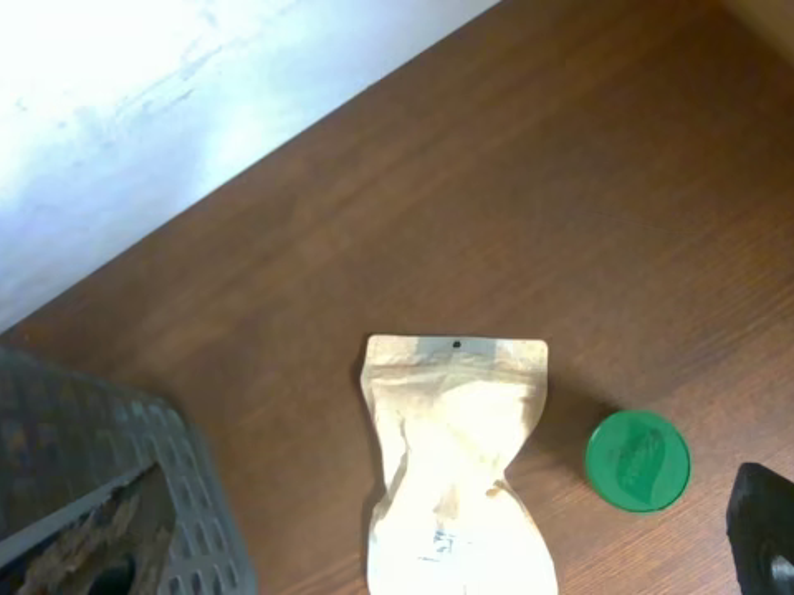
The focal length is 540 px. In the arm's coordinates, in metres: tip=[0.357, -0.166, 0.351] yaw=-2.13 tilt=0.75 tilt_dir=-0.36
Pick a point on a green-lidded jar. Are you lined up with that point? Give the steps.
Green-lidded jar: at (637, 460)
Going straight down, the gripper lands at: (537, 469)
Offset right in the image ~ 0.068 m
Offset up in the image ~ 0.006 m
Image right, in the arm's axes = (cos(yaw), sin(yaw)) = (cos(-2.13), sin(-2.13)) = (-0.531, -0.848)
Image up, in the arm's axes = (-sin(yaw), cos(yaw)) = (0.848, -0.531)
Move = offset right * image right + offset up * image up = 0.068 * (-0.531, -0.848) + 0.006 * (0.848, -0.531) = (-0.031, -0.061) m
Target = tip + move = (0.357, -0.166) + (-0.031, -0.061) = (0.326, -0.227) m
Length of the move = sqrt((-0.031)**2 + (-0.061)**2) = 0.068 m
Lined up (within 0.02 m)? 0.068 >= 0.02, so no
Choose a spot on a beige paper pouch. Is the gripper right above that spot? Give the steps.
Beige paper pouch: at (454, 387)
Going straight down, the gripper lands at: (537, 469)
Offset right in the image ~ -0.063 m
Offset up in the image ~ 0.062 m
Image right, in the arm's axes = (cos(yaw), sin(yaw)) = (cos(-2.13), sin(-2.13)) = (-0.531, -0.848)
Image up, in the arm's axes = (-sin(yaw), cos(yaw)) = (0.848, -0.531)
Move = offset right * image right + offset up * image up = -0.063 * (-0.531, -0.848) + 0.062 * (0.848, -0.531) = (0.086, 0.021) m
Target = tip + move = (0.357, -0.166) + (0.086, 0.021) = (0.443, -0.145) m
Length of the move = sqrt(0.086**2 + 0.021**2) = 0.089 m
Lined up (within 0.02 m)? 0.089 >= 0.02, so no
